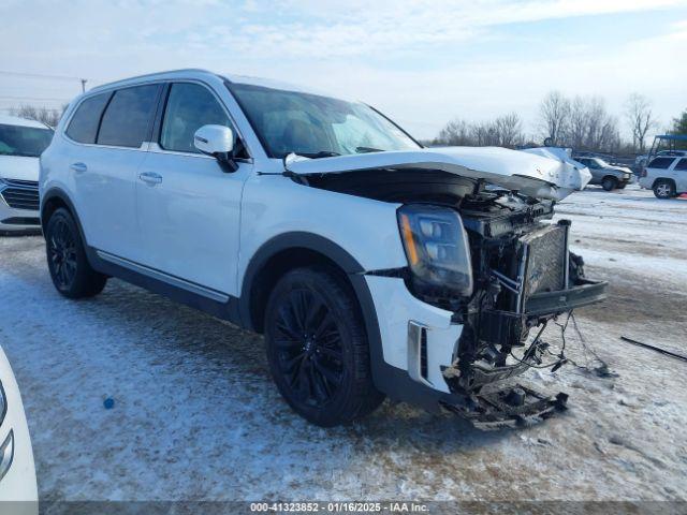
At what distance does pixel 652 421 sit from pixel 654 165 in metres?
24.5

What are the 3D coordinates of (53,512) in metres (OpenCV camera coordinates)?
(-1.22, 1.07, 2.35)

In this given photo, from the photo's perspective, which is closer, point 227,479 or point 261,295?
point 227,479

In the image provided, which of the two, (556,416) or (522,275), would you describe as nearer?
(522,275)

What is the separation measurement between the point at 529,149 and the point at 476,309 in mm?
1610

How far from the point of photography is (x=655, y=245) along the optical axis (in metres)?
10.1

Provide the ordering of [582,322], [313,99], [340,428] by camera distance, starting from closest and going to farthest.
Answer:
[340,428] < [313,99] < [582,322]

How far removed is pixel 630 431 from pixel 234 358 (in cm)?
257

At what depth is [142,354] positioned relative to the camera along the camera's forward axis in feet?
13.3

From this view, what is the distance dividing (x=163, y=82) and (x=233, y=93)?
2.92 ft

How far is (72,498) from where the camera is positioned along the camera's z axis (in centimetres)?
245

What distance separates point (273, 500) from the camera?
8.14 feet

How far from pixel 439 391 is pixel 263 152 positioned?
1.75 meters

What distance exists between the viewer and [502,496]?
2561 millimetres

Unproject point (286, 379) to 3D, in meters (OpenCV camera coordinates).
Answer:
(-0.33, 0.70, 3.21)

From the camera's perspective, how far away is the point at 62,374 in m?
3.67

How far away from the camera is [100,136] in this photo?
487 centimetres

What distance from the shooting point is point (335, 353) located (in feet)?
9.64

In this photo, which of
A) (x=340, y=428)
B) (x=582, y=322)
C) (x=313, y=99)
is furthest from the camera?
(x=582, y=322)

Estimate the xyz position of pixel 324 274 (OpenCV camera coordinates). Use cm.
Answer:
(-10, 9, 300)

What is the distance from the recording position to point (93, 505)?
240 centimetres

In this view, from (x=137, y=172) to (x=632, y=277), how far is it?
619cm

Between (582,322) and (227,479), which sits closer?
(227,479)
